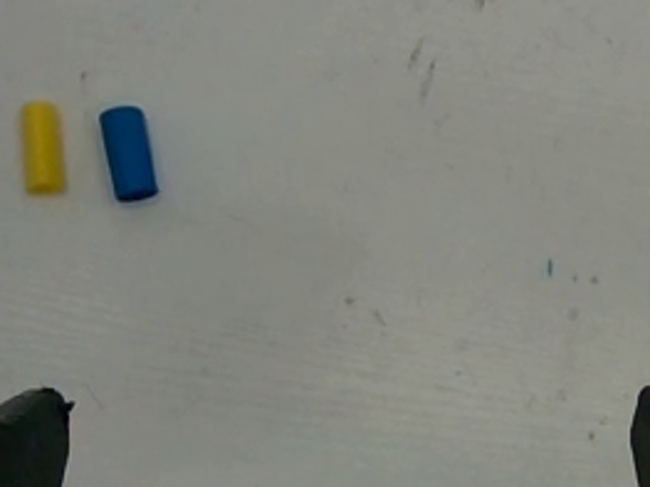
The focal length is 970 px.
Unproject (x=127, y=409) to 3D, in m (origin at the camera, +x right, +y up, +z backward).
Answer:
(-0.065, -0.055, -0.330)

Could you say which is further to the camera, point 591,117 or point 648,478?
point 591,117

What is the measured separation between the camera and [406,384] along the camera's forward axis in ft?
1.124

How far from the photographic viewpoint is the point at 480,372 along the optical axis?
1.138ft

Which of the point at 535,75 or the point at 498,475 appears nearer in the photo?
the point at 498,475

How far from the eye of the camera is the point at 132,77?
1.166ft

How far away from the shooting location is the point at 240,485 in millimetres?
329

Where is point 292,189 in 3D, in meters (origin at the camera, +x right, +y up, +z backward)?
(-0.011, 0.020, -0.354)

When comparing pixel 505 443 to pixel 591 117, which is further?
pixel 591 117

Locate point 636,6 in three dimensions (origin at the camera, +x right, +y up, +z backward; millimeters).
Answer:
(129, 98, -388)

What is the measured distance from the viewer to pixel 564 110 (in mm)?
374

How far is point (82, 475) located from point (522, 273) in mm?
170

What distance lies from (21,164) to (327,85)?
11.2cm

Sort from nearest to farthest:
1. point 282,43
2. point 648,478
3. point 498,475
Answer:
1. point 648,478
2. point 498,475
3. point 282,43

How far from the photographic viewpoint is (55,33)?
356 mm

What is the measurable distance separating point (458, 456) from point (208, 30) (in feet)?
0.591

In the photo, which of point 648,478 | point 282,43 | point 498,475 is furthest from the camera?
point 282,43

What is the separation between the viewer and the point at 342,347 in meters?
0.343

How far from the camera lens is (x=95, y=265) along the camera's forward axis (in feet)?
1.112

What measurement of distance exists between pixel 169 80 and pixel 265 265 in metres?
0.077

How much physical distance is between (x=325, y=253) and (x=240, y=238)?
0.099 feet

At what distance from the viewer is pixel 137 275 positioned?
34.0 cm

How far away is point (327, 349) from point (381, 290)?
0.096 ft
